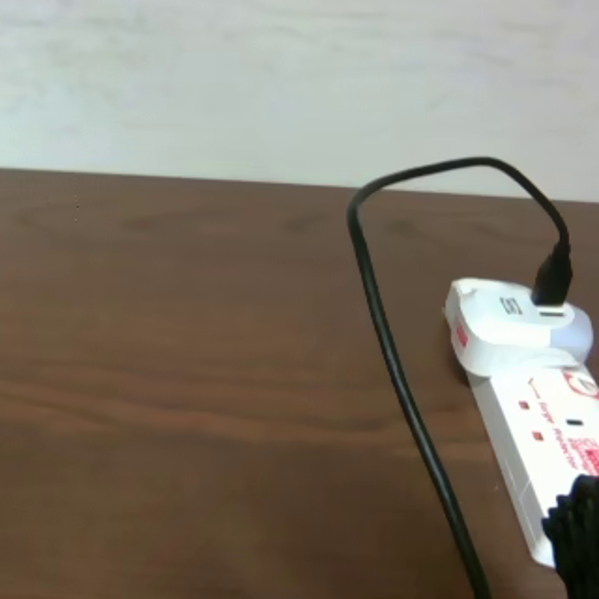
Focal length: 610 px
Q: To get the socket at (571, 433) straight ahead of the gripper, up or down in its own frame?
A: down
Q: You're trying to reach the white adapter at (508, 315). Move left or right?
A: right
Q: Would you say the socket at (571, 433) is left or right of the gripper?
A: right
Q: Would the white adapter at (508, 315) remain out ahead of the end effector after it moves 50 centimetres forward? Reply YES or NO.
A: NO
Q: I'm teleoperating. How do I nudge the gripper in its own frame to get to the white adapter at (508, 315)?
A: right 14.6 centimetres, down 6.0 centimetres, forward 23.1 centimetres
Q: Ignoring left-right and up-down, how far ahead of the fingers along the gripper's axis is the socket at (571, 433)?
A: 18.2 centimetres
